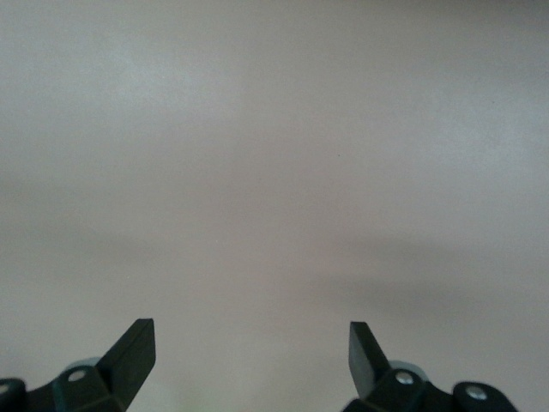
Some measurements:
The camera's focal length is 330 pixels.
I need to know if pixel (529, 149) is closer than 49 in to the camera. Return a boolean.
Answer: true
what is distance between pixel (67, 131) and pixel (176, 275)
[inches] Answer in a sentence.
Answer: Measured in 3D, the distance from pixel (67, 131) to pixel (176, 275) is 11 in.
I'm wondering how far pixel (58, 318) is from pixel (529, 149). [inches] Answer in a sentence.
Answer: Taking depth into account, pixel (529, 149) and pixel (58, 318) are 33 in apart.
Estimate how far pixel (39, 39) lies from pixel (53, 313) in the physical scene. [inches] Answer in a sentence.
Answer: A straight line from pixel (53, 313) to pixel (39, 39) would be 18 in long.
